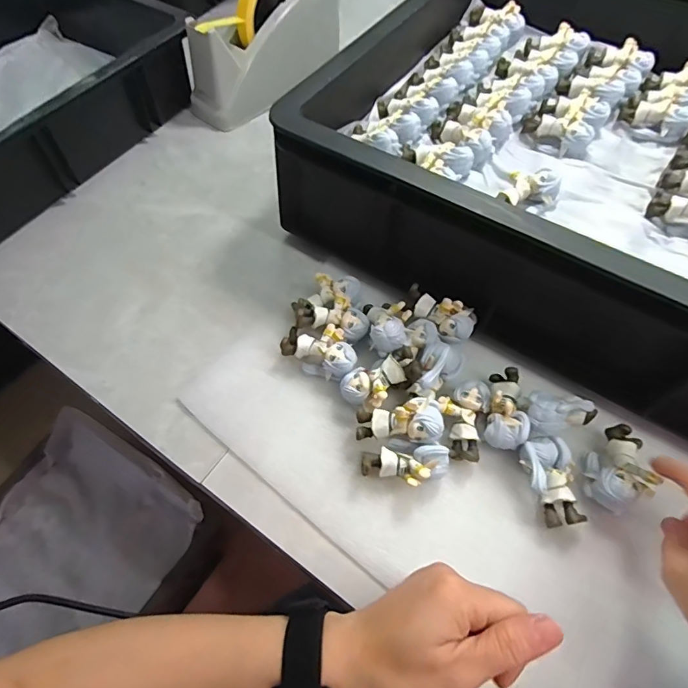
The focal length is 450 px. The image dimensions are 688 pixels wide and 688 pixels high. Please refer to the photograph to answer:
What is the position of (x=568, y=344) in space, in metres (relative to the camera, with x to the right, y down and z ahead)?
(0.177, 0.002, 0.376)

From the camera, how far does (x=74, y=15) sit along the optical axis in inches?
25.22

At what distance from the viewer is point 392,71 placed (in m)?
0.482

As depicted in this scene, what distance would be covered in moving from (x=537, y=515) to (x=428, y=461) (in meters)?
0.090

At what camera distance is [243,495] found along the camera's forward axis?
329 mm

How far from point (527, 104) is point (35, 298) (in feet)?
1.677

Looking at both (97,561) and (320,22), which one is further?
(97,561)

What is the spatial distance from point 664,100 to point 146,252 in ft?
1.746

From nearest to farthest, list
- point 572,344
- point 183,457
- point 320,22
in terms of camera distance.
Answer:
point 183,457
point 572,344
point 320,22

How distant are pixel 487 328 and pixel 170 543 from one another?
696mm

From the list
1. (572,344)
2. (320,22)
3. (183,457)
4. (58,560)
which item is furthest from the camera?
(58,560)

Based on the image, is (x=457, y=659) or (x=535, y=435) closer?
(x=457, y=659)

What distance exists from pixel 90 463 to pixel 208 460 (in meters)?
0.656

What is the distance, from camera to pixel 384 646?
0.734 ft

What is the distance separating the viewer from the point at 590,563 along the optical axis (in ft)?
1.041

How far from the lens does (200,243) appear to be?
1.499 feet

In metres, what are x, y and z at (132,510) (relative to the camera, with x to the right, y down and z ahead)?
(-0.411, 0.324, 0.816)

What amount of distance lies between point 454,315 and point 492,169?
0.541ft

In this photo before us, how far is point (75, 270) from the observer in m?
0.433

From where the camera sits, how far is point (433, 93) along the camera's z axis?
46.9cm

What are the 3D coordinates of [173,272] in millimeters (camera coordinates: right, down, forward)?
(-169, -70, 431)

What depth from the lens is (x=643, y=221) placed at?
16.59 inches

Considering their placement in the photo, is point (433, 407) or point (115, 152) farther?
point (115, 152)
